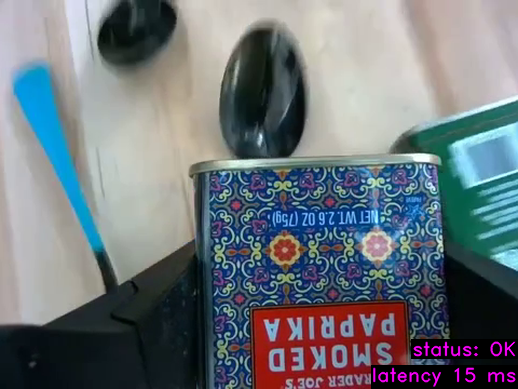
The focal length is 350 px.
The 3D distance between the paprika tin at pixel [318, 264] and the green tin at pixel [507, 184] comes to 0.086 meters.
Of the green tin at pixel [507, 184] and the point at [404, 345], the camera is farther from the green tin at pixel [507, 184].
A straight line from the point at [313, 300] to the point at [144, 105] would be 0.149 meters long.
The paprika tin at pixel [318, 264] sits 0.081 meters from the camera.
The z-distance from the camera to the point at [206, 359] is 0.081 meters.
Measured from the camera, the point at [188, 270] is 0.081 meters away.
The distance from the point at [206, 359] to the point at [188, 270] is 0.021 meters.
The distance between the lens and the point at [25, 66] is 0.204 meters.
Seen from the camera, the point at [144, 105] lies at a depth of 0.189 meters.
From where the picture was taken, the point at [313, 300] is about 0.079 meters away.
